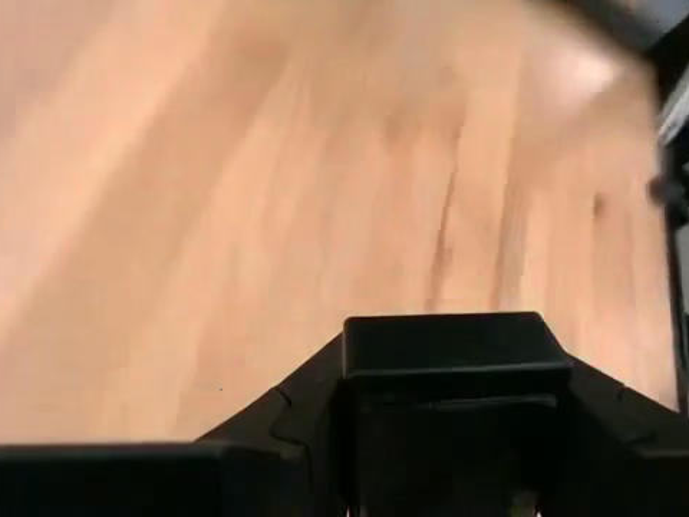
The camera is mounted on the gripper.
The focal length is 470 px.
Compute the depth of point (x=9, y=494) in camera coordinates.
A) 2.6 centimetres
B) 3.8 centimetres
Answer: B)
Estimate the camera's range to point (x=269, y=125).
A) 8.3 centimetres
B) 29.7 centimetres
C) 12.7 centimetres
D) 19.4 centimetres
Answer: B)
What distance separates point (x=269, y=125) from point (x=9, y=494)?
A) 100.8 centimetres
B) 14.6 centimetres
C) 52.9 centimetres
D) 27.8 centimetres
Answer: D)
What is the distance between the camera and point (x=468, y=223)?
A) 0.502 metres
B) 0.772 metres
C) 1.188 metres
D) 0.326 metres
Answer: D)
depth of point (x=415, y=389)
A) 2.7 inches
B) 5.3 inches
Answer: A)
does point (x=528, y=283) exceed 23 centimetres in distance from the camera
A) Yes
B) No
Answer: A)
